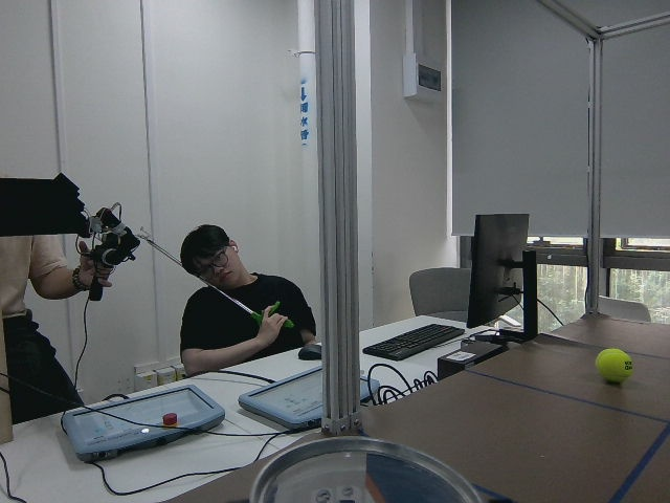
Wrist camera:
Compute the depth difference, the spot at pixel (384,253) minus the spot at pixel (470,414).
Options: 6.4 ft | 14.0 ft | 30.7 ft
6.4 ft
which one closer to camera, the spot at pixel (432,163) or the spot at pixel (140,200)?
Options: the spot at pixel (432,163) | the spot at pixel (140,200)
the spot at pixel (140,200)
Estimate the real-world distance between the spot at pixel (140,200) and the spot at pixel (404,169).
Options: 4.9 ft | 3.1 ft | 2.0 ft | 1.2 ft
4.9 ft
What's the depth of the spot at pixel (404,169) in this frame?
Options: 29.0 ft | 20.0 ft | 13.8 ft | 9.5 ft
9.5 ft
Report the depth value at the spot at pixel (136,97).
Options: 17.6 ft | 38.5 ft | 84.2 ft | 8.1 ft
8.1 ft
